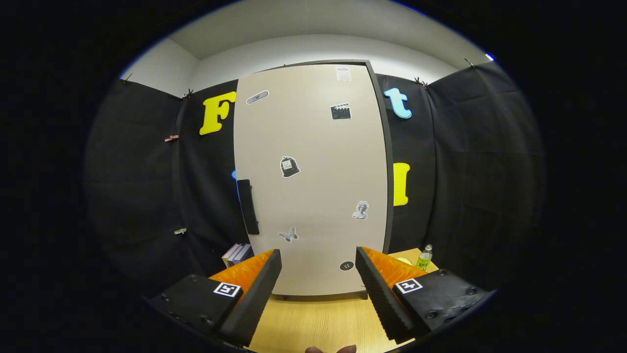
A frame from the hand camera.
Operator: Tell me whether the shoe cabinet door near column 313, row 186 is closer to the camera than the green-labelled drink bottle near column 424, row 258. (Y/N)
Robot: Y.
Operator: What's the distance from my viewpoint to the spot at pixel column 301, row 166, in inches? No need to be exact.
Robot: 13 in.
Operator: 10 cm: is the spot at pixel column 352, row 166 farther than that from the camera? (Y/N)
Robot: Y.
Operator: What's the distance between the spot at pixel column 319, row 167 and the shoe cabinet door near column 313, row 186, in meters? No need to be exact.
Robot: 0.05 m.
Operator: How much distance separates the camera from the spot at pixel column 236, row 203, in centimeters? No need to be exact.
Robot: 79 cm.
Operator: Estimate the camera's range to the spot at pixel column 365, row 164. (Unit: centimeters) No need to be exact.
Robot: 32 cm.
